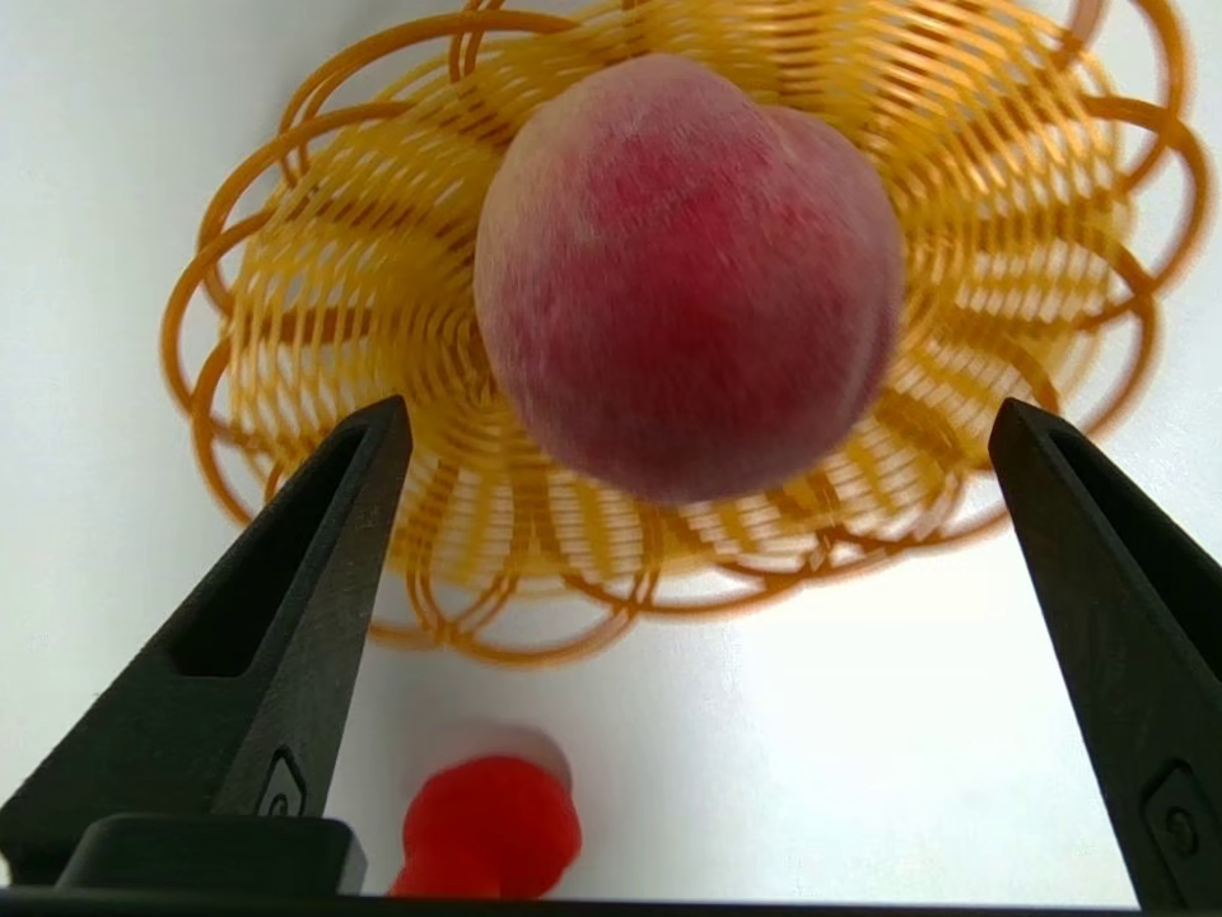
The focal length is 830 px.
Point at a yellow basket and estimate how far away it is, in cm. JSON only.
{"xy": [956, 84], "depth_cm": 15.3}
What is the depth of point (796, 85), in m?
0.156
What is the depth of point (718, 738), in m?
0.232
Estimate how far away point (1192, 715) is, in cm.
7.5
